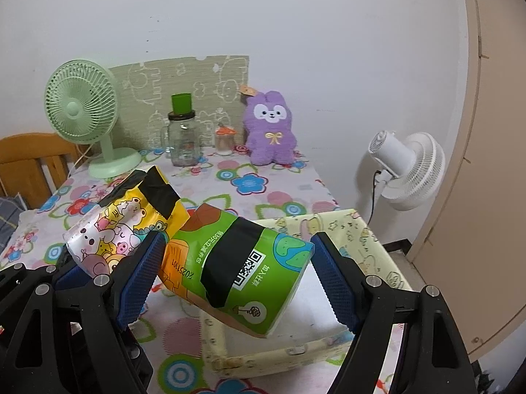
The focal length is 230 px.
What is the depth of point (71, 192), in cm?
47.4
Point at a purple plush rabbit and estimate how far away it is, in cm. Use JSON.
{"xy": [271, 142], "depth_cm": 57.0}
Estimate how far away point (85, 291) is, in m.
0.060
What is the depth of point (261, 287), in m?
0.090
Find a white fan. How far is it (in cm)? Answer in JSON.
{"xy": [413, 163], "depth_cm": 56.4}
